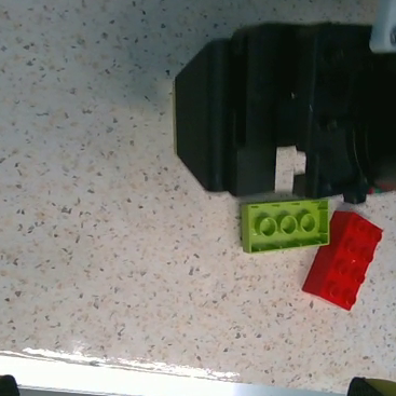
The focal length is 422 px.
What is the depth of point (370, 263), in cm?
32.3
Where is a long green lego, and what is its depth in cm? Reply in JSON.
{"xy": [285, 222], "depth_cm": 28.1}
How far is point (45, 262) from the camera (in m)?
0.236
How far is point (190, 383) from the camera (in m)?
0.278
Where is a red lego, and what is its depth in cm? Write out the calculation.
Location: (342, 259)
Edges: (325, 300), (362, 216)
Span in pixels = √((362 - 325)² + (300 - 216)²) = 92 px
Physical span ≈ 6.4 cm
Distance = focal length · physical span / span in pixels = 422 · 6.4 / 92 = 29.4 cm
